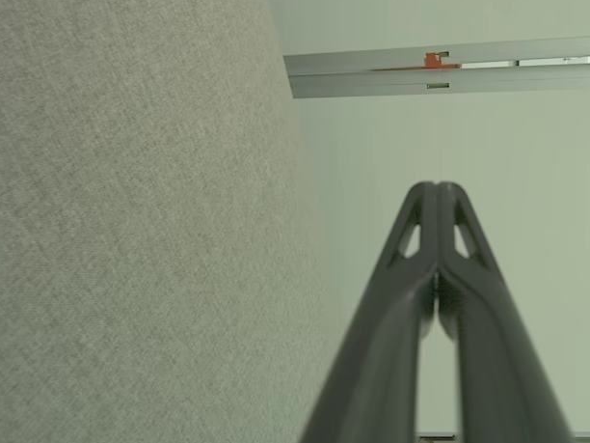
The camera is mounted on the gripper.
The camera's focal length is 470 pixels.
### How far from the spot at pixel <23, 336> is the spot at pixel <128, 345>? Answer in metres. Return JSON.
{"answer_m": 0.051}

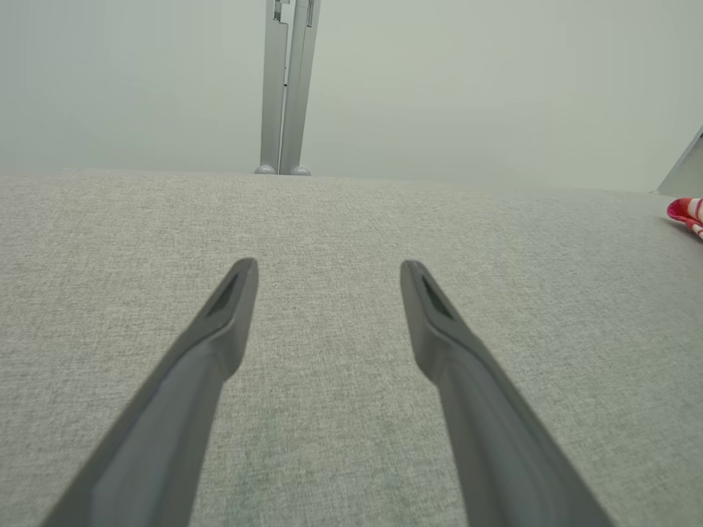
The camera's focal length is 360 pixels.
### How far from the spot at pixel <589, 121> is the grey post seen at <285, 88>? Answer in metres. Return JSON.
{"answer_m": 0.631}

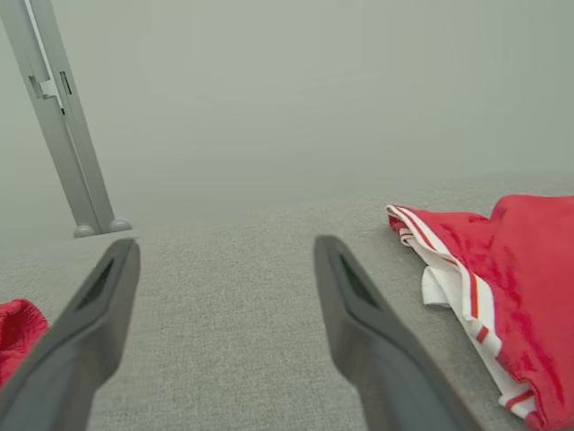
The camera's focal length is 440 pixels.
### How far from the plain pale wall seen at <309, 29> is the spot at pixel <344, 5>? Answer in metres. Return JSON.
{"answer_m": 0.057}

